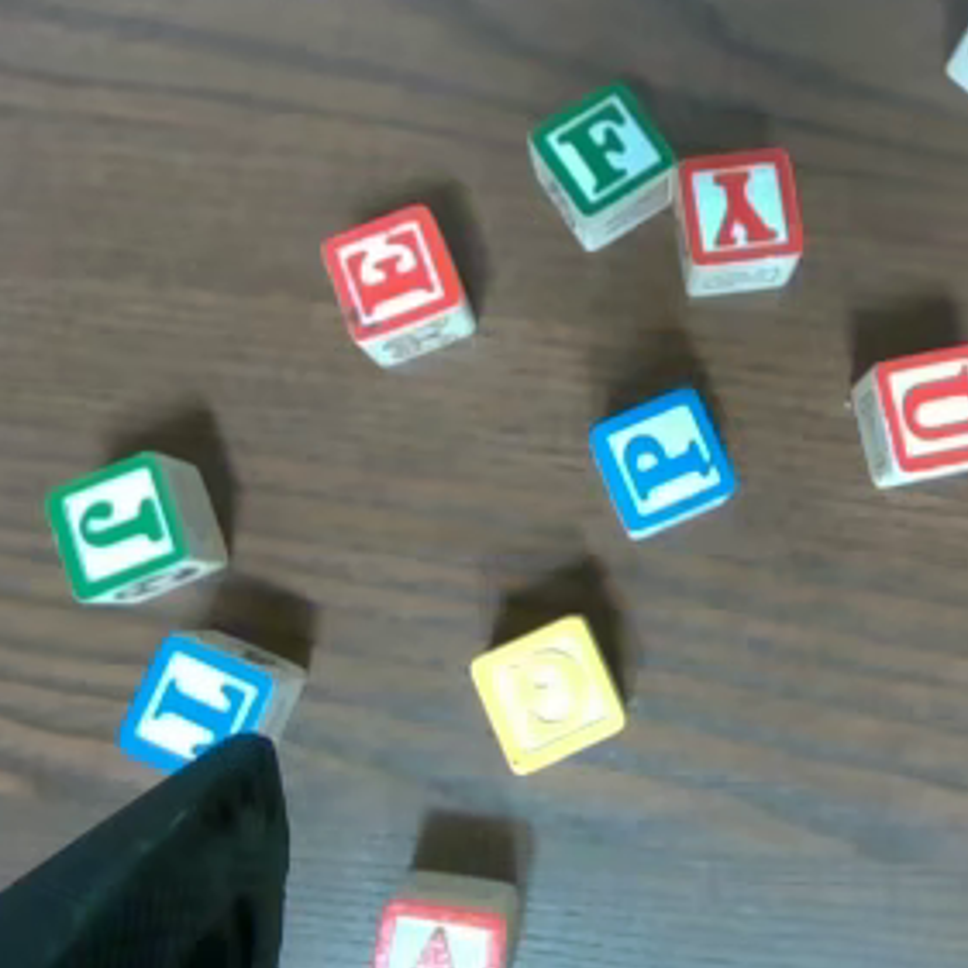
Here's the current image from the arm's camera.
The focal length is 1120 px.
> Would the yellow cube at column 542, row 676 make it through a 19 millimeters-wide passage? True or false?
False
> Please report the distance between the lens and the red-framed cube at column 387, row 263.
292 millimeters
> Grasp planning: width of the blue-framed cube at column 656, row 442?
31 millimeters
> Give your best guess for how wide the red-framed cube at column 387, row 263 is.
30 millimeters
